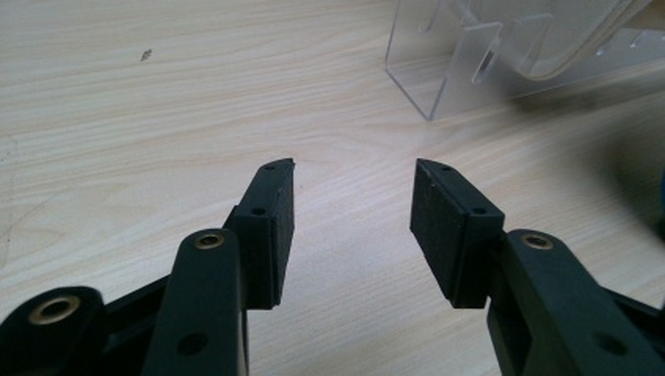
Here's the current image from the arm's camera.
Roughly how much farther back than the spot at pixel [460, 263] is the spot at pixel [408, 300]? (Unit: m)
0.076 meters
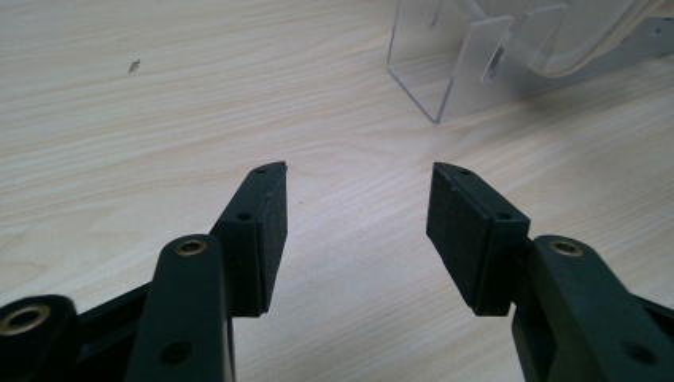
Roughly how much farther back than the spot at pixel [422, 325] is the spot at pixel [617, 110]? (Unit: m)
0.095 meters
